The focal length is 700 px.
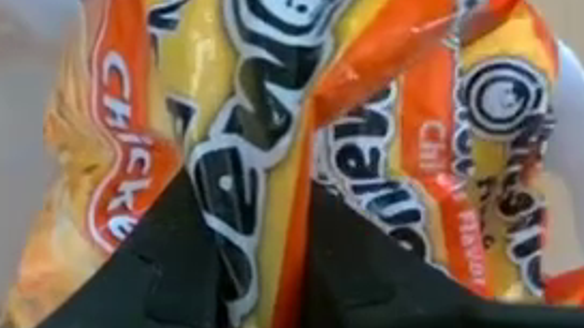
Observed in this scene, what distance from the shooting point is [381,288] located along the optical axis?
7.0 cm

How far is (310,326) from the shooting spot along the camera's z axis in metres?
0.071

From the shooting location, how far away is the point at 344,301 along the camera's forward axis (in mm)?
67

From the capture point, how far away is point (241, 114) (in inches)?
3.31

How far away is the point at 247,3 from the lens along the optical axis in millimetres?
88

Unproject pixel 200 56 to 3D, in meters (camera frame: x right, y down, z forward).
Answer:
(-0.012, -0.014, 0.088)

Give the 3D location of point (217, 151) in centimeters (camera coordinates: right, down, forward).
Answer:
(-0.9, -0.2, 8.4)

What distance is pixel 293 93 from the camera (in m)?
0.083

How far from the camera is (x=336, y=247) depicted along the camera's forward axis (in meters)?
0.078

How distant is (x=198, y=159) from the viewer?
0.280 ft

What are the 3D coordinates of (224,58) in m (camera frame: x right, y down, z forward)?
(-0.008, -0.013, 0.087)

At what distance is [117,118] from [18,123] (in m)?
0.128

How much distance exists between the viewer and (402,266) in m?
0.075
